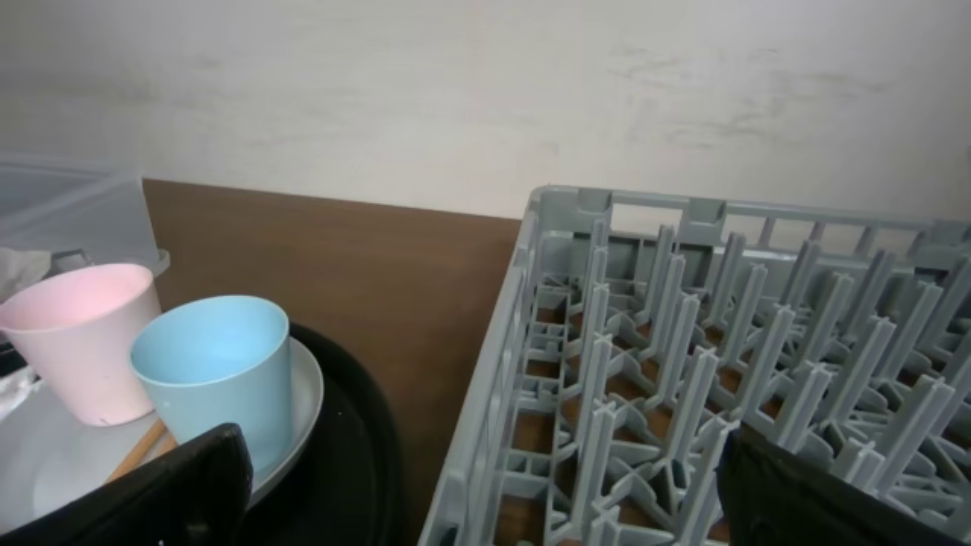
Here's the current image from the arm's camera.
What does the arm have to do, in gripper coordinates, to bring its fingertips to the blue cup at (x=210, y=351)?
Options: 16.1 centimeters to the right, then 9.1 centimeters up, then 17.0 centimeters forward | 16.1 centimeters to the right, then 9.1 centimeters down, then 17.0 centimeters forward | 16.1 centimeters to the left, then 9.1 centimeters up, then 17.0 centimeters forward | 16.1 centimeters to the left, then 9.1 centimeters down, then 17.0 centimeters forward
16.1 centimeters to the left, then 9.1 centimeters down, then 17.0 centimeters forward
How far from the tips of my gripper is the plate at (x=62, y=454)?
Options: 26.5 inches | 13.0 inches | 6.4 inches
13.0 inches
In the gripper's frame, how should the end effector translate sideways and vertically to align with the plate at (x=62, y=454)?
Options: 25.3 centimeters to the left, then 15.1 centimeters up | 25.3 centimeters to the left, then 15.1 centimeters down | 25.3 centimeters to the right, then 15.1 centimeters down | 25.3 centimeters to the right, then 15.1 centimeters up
25.3 centimeters to the left, then 15.1 centimeters down
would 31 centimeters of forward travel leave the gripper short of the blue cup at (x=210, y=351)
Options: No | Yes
No
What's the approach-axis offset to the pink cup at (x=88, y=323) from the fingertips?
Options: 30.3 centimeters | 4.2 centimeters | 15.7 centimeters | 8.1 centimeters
15.7 centimeters
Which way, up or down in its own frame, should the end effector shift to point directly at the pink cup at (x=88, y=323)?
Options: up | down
down
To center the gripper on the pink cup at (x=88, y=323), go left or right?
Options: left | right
left
